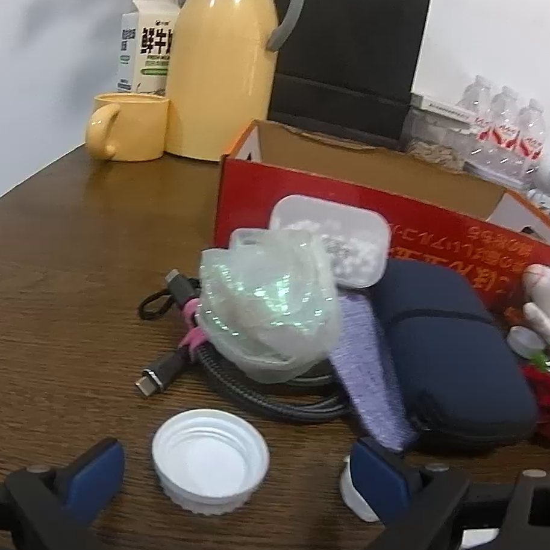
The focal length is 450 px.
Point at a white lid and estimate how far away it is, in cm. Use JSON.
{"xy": [209, 461], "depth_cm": 16.1}
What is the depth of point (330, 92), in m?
0.614
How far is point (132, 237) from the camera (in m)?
0.335
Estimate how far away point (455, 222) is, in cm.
28.9
